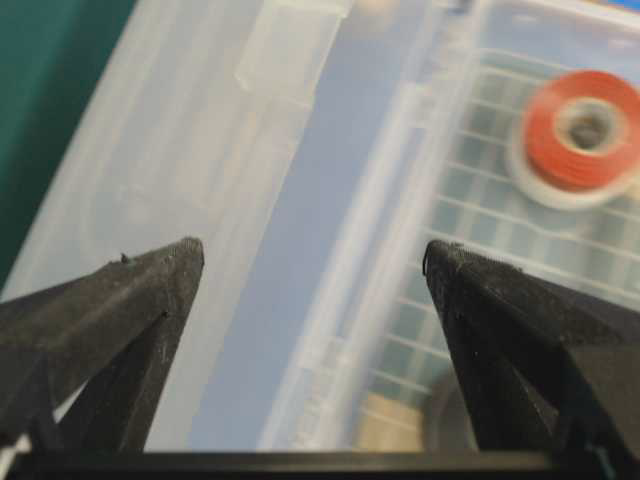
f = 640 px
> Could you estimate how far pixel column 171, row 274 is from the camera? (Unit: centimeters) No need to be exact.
Roughly 14 centimeters.
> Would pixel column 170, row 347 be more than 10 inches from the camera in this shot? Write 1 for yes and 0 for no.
0
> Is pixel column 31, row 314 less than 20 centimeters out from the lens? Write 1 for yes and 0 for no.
1
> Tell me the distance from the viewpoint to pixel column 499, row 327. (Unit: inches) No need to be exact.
It's about 5 inches away.
